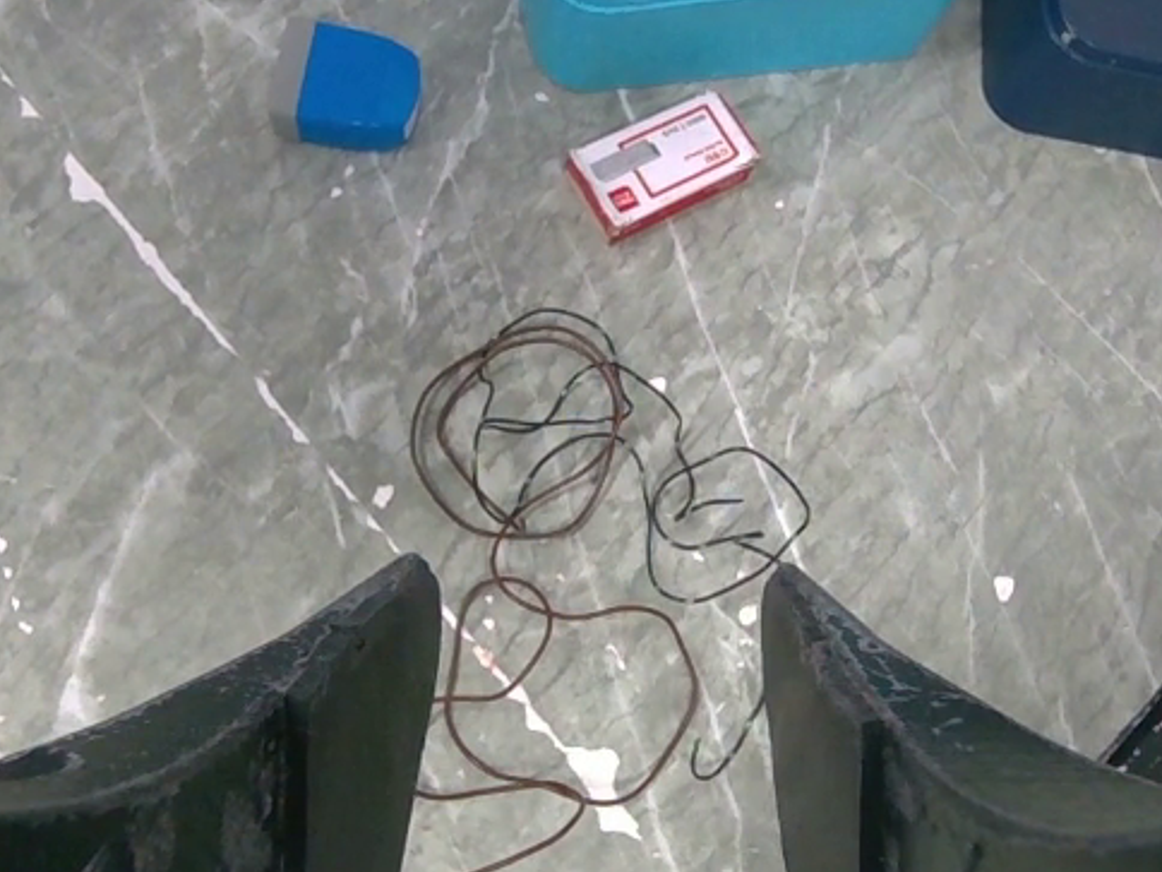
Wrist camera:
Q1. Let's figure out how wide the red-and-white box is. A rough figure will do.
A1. 0.04m.

